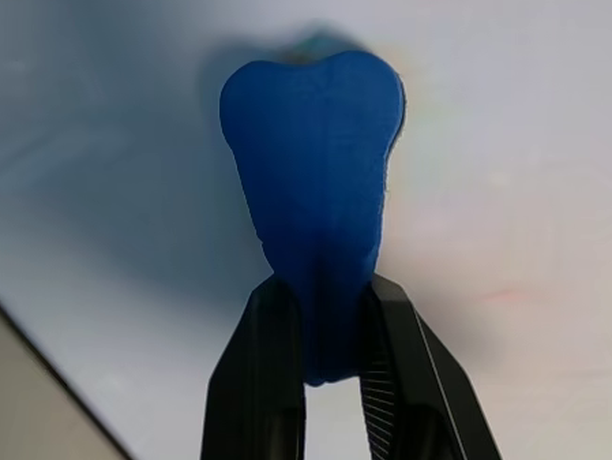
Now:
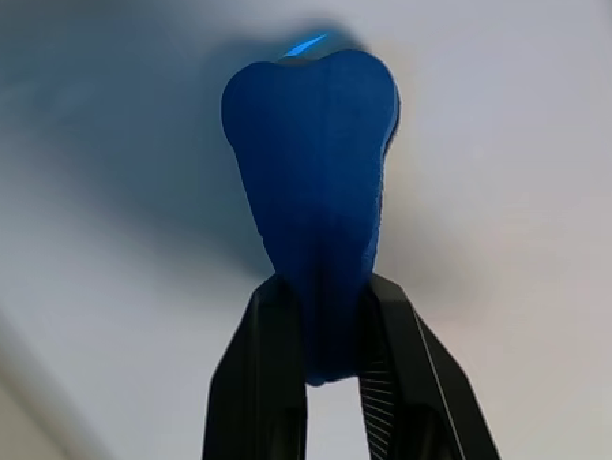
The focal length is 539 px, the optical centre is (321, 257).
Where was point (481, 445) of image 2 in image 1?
on the gripper
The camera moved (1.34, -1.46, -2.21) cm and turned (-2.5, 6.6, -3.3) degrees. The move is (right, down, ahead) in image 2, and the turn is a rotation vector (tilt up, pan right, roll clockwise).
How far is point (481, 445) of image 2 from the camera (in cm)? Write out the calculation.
Same point in image 1: it moves with the camera, so can't triangulate
Depth ≈ 8.2 cm
